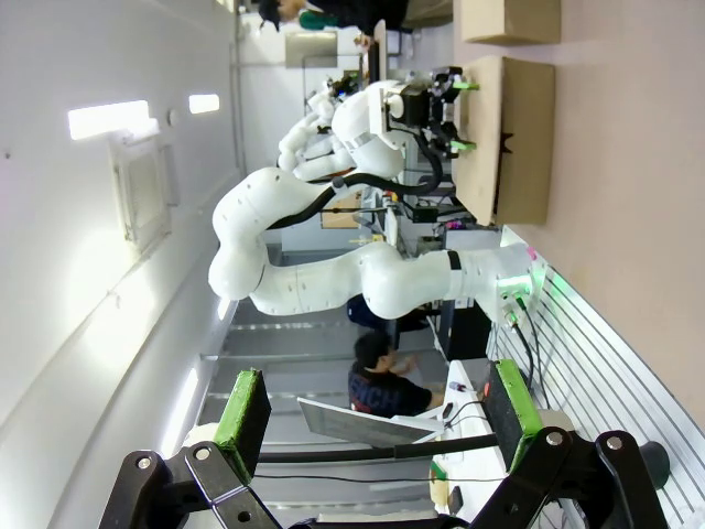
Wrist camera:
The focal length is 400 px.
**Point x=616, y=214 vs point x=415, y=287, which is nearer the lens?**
Point x=616, y=214

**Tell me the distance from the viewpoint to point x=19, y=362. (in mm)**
Roughly 1371 mm

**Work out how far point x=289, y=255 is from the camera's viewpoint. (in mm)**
Roughly 5146 mm

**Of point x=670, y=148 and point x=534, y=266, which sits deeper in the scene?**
Point x=534, y=266

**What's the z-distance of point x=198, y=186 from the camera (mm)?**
Roughly 3816 mm

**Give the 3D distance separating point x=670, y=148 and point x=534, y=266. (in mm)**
Roughly 566 mm

